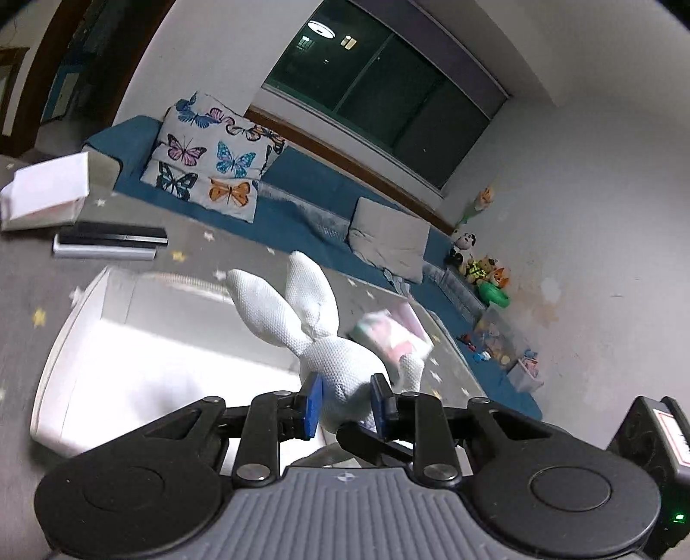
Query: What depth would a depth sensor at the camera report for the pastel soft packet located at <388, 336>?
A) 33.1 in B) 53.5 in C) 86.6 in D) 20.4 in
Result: D
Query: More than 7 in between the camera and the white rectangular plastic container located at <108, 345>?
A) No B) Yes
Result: B
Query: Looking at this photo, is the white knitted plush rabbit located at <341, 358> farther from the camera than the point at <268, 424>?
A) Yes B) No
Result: A
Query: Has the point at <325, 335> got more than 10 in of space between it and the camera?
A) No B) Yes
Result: A
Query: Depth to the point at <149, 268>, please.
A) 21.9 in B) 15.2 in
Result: B
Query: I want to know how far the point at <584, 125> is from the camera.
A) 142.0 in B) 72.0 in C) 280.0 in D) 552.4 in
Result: B
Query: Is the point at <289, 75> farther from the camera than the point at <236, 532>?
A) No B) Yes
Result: B
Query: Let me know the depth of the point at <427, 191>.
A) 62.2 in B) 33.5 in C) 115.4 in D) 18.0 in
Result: C
